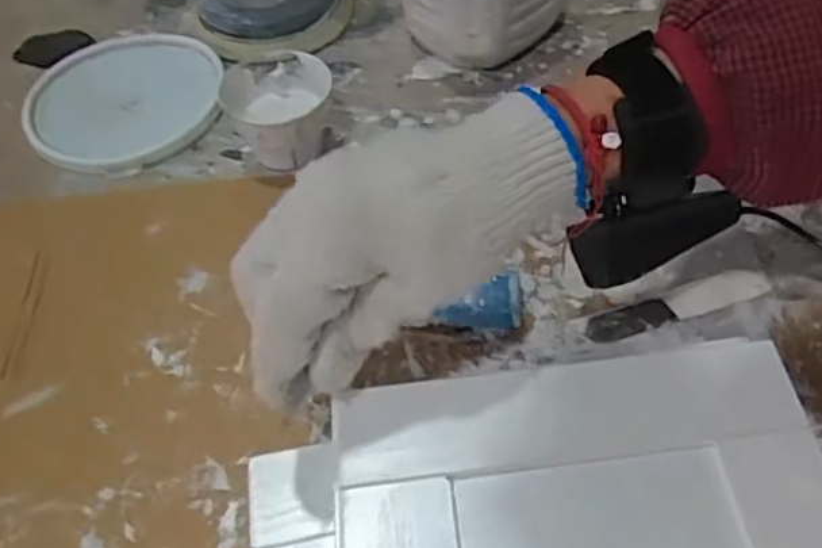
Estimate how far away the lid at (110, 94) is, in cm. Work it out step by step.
Edge pixels: (21, 116), (220, 92)
Physical size ≈ 13.0 cm
Apparent size = √((220 − 21)² + (116 − 92)²) = 200 px
Focal length ≈ 780 px
Depth = focal length × physical size / apparent size = 780 × 13.0 / 200 = 50.7 cm
